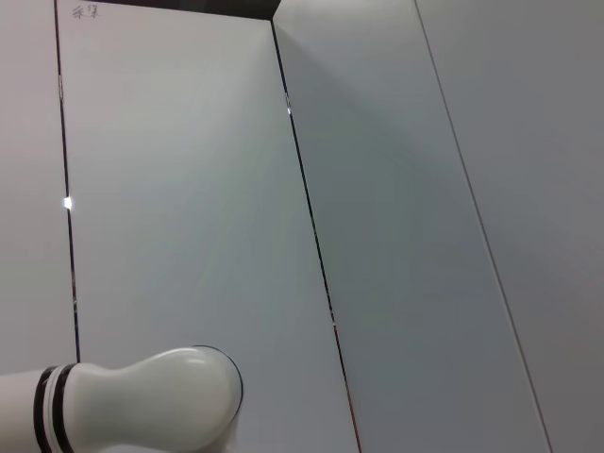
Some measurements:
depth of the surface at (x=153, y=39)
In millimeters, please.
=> It's roughly 1056 millimeters from the lens.
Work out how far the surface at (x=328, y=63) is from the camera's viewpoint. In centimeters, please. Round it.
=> Somewhere near 96 centimeters.
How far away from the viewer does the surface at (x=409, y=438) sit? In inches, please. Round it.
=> It's roughly 31 inches from the lens.
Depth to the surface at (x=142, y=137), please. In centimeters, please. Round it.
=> The depth is 97 centimeters.
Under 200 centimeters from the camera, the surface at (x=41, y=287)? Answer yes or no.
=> yes
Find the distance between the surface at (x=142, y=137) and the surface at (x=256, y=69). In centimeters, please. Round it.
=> Around 28 centimeters.
